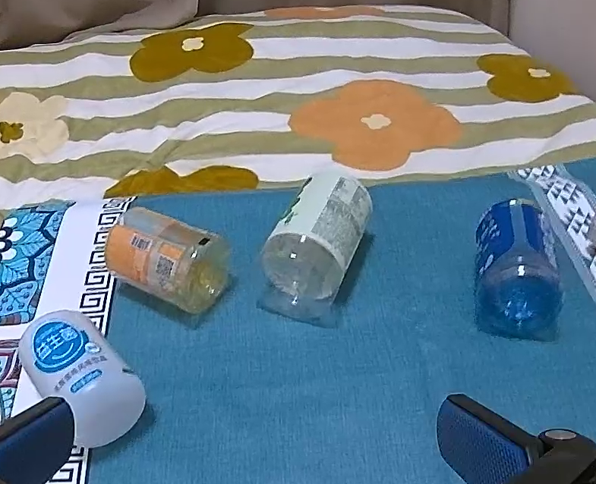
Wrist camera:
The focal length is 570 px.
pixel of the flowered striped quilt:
(191,102)
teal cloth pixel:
(282,413)
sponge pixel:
no sponge in view
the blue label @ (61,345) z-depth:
33 cm
